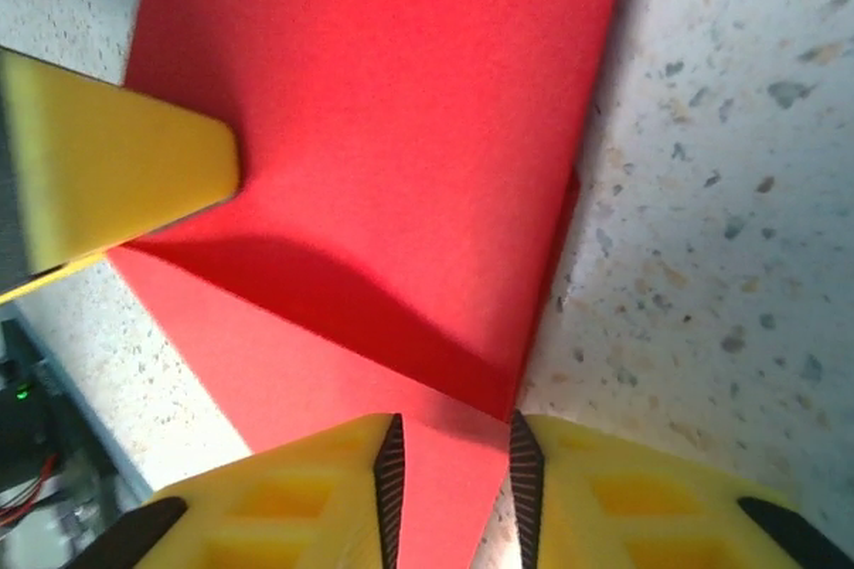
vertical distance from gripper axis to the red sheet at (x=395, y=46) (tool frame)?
6 cm up

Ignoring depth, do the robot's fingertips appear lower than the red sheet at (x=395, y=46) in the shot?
Yes

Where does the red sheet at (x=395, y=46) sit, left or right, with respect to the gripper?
Left

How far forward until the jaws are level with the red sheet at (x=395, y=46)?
4 cm

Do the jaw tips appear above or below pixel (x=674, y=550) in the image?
Above

